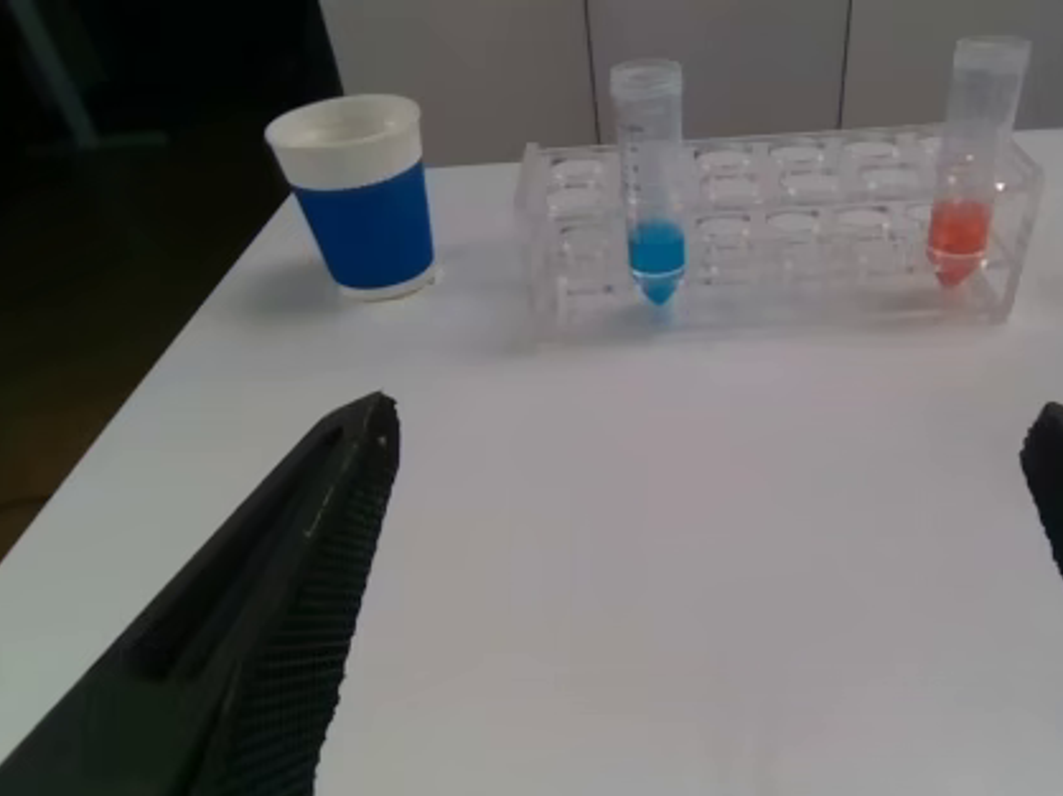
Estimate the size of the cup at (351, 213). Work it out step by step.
Actual size: about 10.9 cm
Endpoints: (339, 97), (360, 299)
Size in pixels = sqrt((360 - 339)^2 + (299 - 97)^2) = 203 px
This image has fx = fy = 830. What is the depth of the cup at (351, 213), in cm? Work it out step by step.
Depth = focal length * actual size / size in pixels = 830 * 10.9 / 203 = 44.6 cm
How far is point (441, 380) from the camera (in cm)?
40.0
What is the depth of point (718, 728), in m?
0.252
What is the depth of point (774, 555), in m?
0.303
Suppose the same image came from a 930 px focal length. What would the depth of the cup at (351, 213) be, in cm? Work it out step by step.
Depth = focal length * actual size / size in pixels = 930 * 10.9 / 203 = 49.9 cm
